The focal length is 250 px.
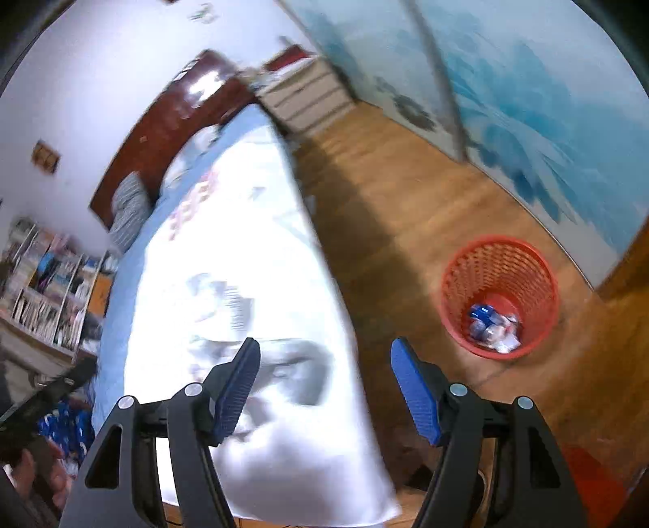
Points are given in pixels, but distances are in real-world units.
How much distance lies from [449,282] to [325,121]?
175.6 cm

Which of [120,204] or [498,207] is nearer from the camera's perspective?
[498,207]

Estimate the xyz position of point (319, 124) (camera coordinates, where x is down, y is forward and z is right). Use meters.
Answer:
(-1.226, 1.735, -0.055)

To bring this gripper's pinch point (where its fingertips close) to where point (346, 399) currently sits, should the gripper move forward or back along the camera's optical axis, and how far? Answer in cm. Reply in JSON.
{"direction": "forward", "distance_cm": 12.8}

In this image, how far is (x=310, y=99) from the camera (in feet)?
5.076

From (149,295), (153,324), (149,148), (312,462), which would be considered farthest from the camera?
(149,148)

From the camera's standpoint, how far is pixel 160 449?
0.938 ft

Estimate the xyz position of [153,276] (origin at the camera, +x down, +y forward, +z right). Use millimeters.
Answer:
(-4, 903, -749)

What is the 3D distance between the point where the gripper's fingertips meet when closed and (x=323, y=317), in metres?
0.204

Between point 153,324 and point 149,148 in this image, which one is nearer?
point 153,324

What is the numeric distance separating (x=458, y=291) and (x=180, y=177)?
6.474ft

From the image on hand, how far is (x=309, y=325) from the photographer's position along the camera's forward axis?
33.2 centimetres

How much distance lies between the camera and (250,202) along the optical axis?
1.934ft

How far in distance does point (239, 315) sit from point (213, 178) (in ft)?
2.548

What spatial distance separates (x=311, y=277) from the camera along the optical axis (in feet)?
1.239

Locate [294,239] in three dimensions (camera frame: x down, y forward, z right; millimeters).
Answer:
(-68, 441, -56)

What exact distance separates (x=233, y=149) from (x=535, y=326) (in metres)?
1.268

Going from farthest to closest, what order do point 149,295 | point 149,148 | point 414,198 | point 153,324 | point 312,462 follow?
point 149,148 > point 414,198 > point 149,295 > point 153,324 > point 312,462

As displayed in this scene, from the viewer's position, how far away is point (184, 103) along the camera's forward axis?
147.4 cm

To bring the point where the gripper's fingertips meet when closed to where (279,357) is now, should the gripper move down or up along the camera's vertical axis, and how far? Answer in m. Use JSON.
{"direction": "down", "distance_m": 0.061}

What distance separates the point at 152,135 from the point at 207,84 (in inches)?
26.52

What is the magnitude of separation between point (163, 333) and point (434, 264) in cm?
90.3

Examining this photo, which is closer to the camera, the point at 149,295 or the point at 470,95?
the point at 470,95

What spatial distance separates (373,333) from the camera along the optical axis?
840 millimetres

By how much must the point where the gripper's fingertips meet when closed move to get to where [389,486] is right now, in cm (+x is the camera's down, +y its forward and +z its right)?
(18.2, 5.9, 6.5)

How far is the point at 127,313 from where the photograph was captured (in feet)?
3.329

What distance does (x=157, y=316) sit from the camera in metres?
0.677
